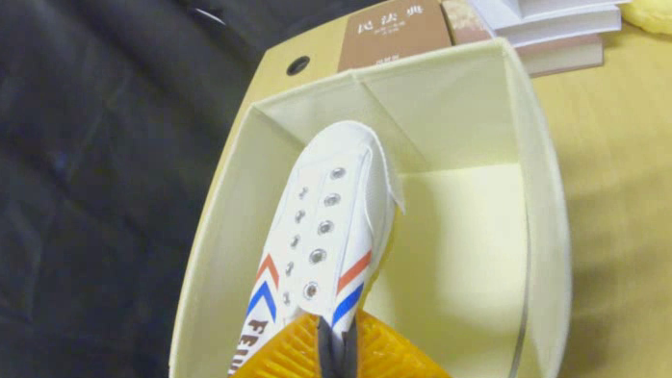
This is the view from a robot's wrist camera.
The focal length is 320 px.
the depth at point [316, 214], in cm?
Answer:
15.9 centimetres
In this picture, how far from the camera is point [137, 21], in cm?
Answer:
53.9 centimetres
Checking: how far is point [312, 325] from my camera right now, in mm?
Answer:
121 millimetres
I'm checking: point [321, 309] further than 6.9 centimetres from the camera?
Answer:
yes
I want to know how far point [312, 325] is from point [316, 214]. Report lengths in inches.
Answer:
2.5 inches
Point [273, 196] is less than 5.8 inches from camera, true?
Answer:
no
